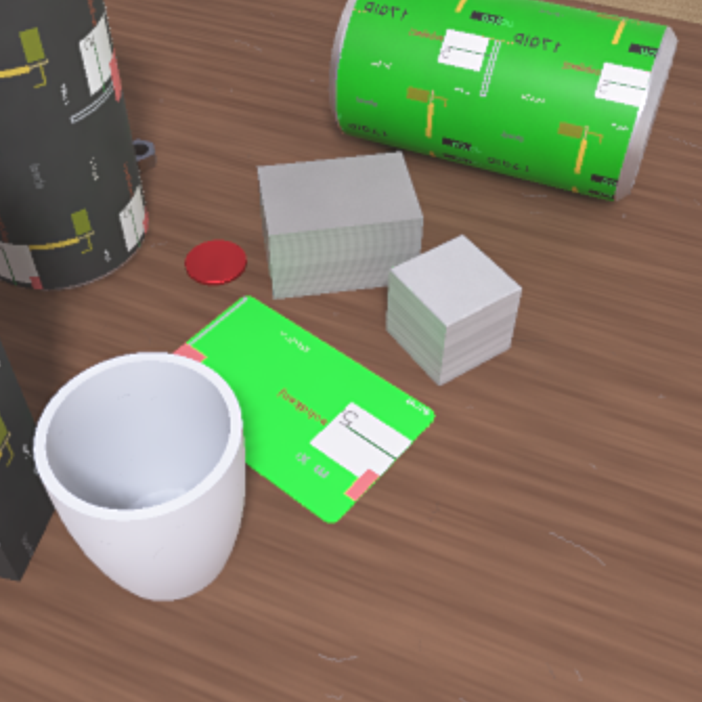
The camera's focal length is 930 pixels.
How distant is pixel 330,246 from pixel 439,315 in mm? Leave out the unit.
53
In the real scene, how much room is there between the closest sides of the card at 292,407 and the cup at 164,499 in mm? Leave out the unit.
16
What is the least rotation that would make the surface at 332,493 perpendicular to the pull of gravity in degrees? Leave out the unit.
0
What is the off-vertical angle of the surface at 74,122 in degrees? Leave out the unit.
0
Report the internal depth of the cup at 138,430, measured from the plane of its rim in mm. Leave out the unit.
53
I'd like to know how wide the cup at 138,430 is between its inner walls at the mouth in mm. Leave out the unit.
46
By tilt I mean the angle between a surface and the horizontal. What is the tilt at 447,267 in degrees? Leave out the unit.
0
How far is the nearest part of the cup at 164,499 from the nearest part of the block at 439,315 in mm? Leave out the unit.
77
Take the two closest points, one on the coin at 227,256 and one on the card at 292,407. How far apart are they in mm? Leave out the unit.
10
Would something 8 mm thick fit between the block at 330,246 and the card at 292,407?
no
